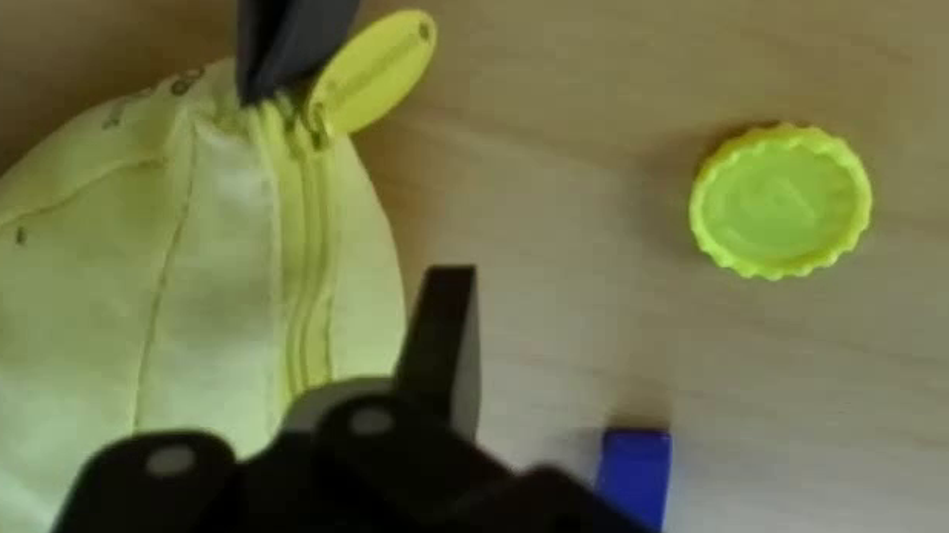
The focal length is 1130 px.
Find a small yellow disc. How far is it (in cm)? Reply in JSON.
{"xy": [783, 200], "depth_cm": 20.1}
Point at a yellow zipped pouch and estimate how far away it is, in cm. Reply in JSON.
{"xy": [154, 278], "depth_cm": 17.1}
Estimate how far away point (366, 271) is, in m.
0.19
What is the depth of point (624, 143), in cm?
20.1
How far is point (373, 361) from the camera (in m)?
0.21
